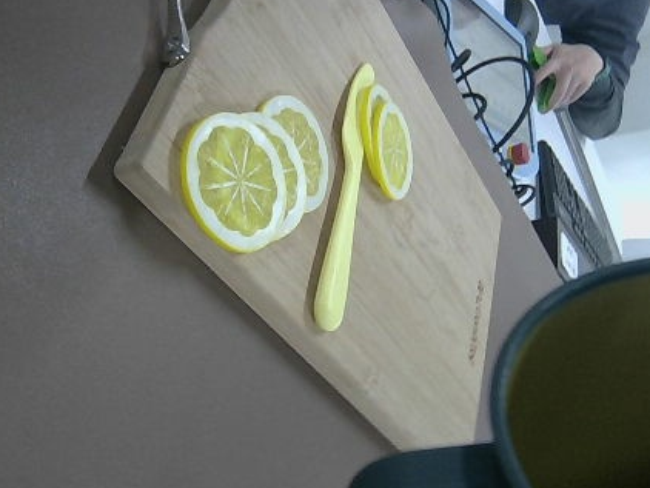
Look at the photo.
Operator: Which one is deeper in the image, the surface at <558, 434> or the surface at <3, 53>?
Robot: surface at <3, 53>
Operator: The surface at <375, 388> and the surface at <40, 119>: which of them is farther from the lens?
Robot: surface at <375, 388>
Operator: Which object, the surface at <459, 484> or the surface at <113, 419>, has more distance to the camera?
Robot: surface at <113, 419>
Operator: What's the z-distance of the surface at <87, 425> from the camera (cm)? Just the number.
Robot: 25.1
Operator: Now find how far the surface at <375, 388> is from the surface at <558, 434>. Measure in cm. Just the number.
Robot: 24.5
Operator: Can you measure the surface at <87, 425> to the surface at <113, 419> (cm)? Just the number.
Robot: 1.1
